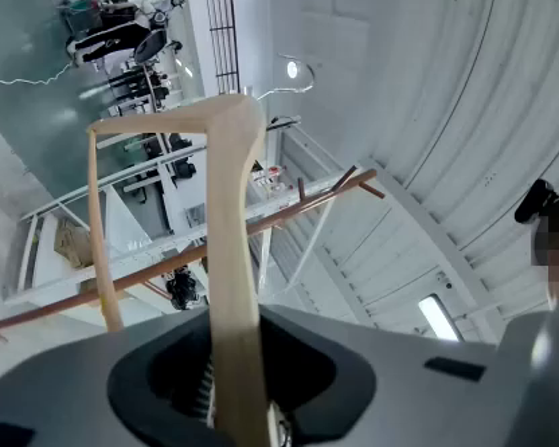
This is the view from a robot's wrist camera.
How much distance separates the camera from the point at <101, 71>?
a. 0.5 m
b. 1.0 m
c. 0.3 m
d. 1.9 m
d. 1.9 m
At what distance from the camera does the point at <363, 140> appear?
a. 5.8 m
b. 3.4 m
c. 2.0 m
c. 2.0 m
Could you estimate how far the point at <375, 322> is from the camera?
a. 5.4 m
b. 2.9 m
b. 2.9 m
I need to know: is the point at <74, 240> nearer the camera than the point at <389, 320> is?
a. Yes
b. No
a. Yes
